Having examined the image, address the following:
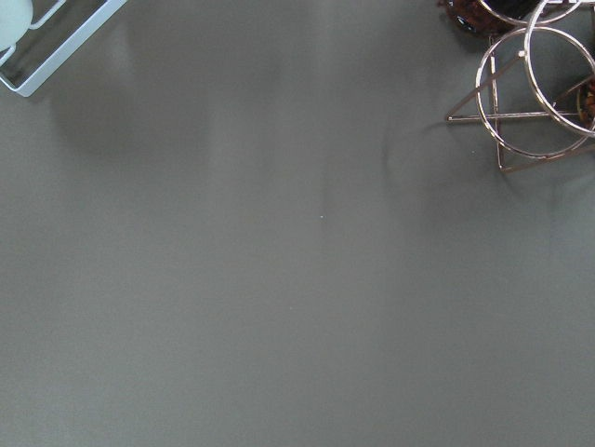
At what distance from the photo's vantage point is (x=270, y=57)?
34.0 cm

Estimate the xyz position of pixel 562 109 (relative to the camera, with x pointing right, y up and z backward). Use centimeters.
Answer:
(21.3, 9.4, -34.6)

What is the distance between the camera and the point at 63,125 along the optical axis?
0.335 metres

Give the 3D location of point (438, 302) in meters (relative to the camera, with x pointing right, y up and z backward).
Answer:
(0.110, -0.060, -0.339)

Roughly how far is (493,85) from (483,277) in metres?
0.153

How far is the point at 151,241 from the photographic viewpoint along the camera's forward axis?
1.096 ft

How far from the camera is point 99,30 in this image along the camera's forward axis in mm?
338

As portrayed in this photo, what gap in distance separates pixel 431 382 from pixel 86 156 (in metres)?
0.320

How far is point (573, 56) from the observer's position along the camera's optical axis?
0.347 metres

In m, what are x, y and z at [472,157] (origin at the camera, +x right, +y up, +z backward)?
(0.138, 0.054, -0.343)

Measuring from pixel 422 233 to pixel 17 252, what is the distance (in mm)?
314

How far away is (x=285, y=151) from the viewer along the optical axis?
0.339 metres

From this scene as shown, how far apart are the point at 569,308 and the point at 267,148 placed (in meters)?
0.270

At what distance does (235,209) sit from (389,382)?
18.0cm

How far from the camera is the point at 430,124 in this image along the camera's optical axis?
34.2 centimetres

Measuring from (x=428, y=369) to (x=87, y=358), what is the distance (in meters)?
0.263

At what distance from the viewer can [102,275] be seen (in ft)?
1.091

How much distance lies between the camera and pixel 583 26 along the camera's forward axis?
349mm
